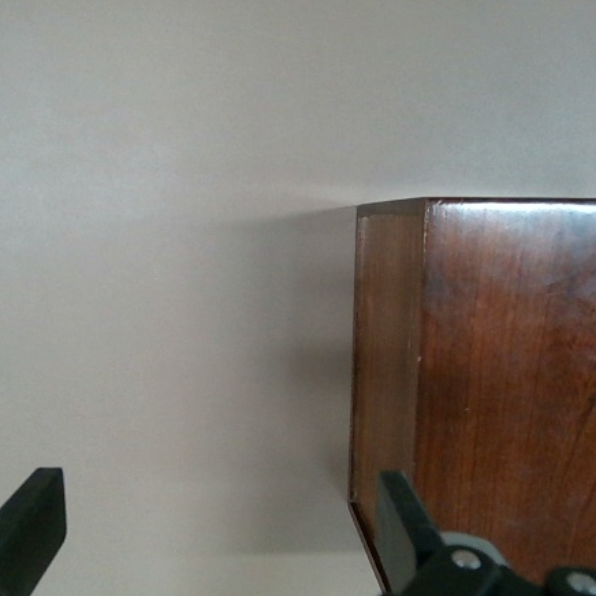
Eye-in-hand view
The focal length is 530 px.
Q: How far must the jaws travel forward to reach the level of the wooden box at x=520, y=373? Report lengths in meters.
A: 0.22 m
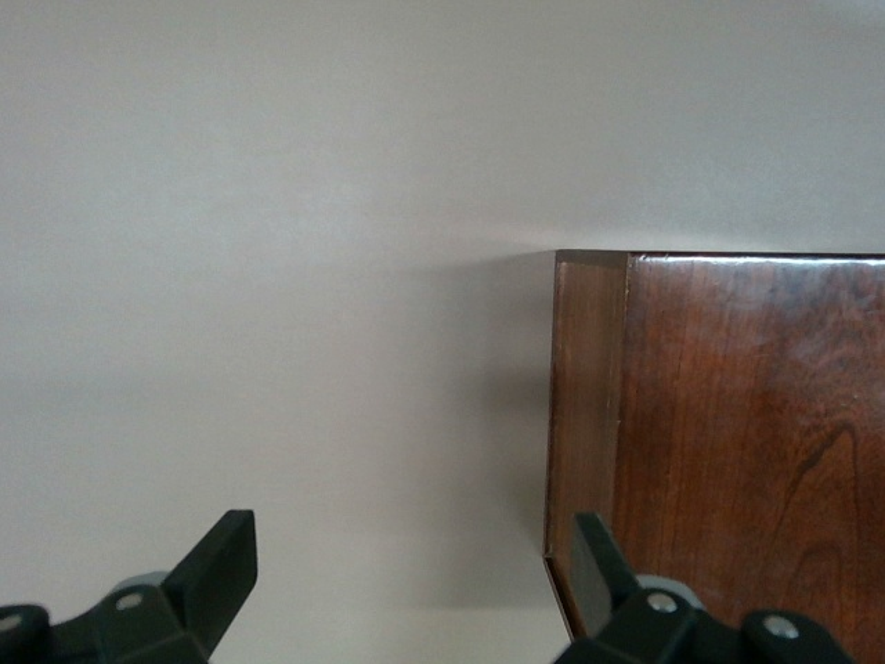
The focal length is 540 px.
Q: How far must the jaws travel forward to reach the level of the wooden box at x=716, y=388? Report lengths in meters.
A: 0.19 m
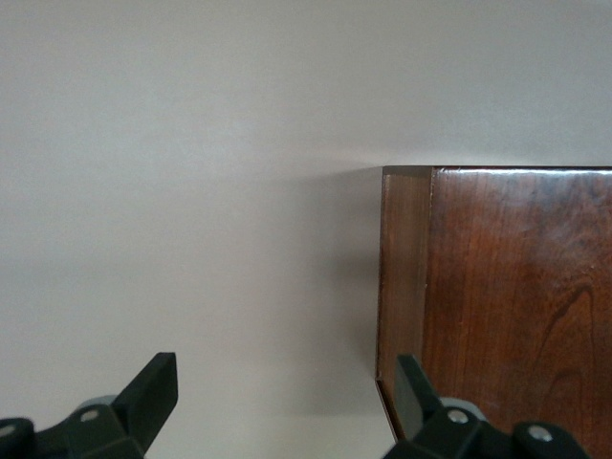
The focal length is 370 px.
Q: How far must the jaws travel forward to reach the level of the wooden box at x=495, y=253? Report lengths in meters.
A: 0.19 m
